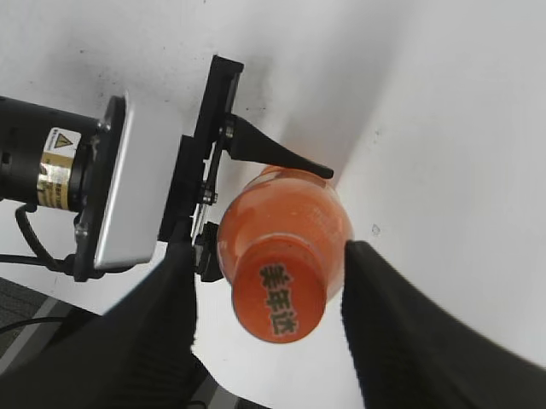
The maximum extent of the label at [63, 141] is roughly 4.1 cm.
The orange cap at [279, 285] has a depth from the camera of 11.1 cm.
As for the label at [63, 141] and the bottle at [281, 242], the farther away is the label.
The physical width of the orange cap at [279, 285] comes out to 2.5 cm.
